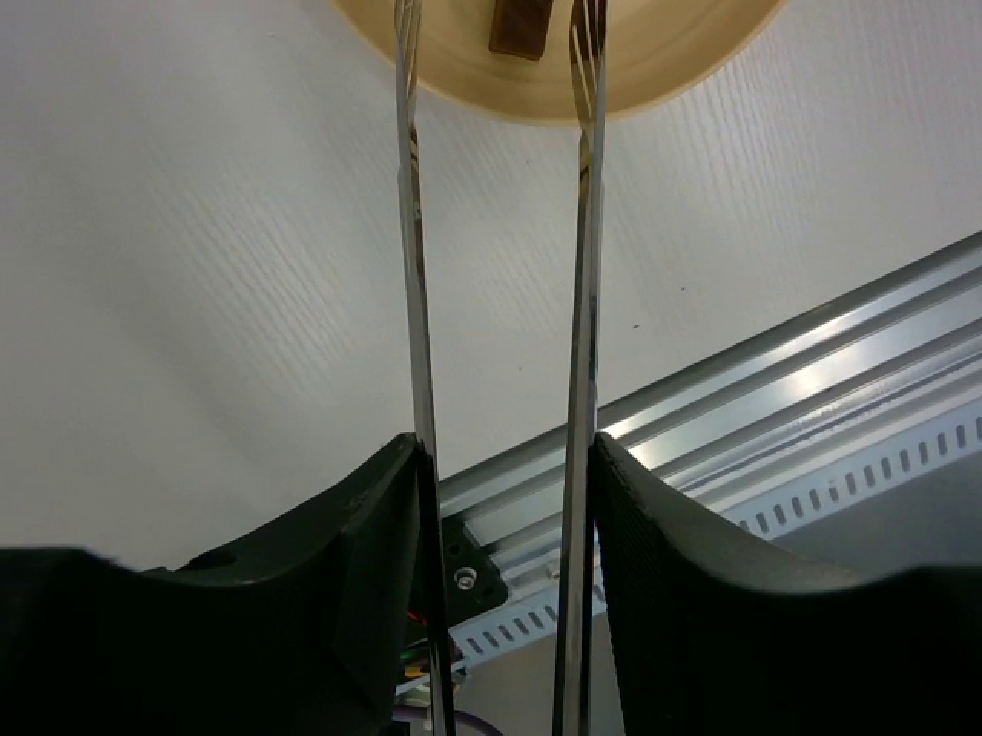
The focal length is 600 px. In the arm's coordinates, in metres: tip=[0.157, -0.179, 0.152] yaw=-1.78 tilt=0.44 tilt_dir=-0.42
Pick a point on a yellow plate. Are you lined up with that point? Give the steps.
Yellow plate: pixel (666, 45)
Where the gripper would land: (475, 281)
Gap right in the picture ≈ 0.076 m
Gap up in the picture ≈ 0.096 m
Picture right, in the arm's axes = (cos(yaw), sin(yaw)) = (cos(-1.78), sin(-1.78)) = (-0.208, -0.978)
Picture up, in the arm's axes = (-sin(yaw), cos(yaw)) = (0.978, -0.208)
Move = gap right * picture right + gap up * picture up = 0.076 * (-0.208, -0.978) + 0.096 * (0.978, -0.208) = (0.078, -0.094) m
Target = tip + move = (0.157, -0.179) + (0.078, -0.094) = (0.235, -0.273) m
Distance to move = sqrt(0.078^2 + (-0.094)^2) = 0.122 m
Lined up (within 0.02 m)? 0.122 >= 0.02, so no
